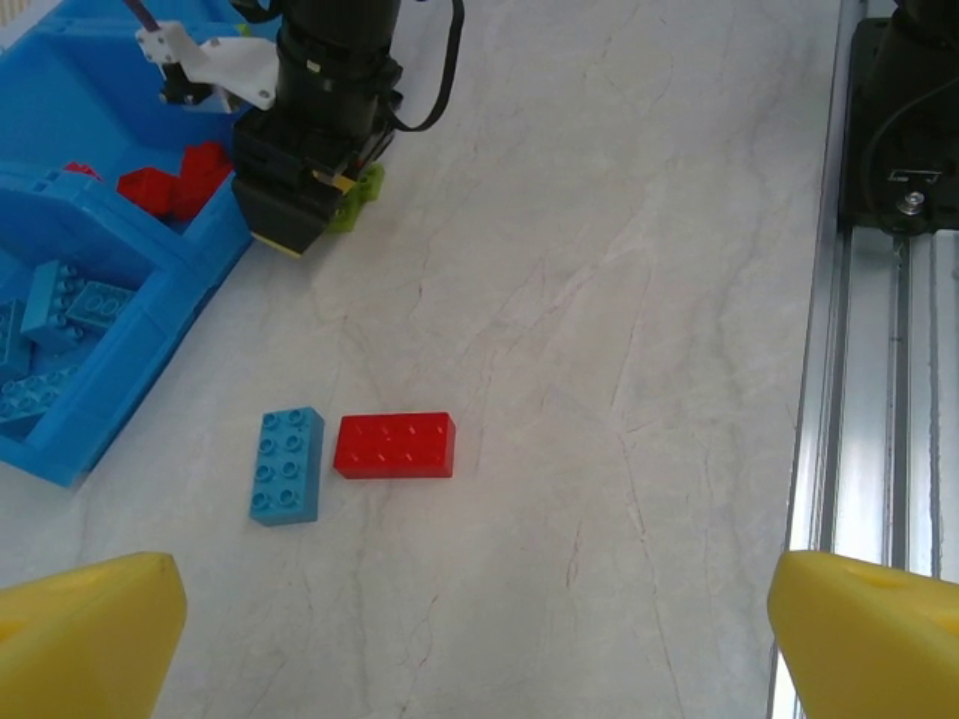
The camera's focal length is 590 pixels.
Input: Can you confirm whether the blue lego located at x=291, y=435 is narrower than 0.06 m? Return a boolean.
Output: True
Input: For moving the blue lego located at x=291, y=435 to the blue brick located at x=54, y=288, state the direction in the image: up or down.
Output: Up
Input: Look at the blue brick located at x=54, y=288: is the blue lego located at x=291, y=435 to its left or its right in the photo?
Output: Right
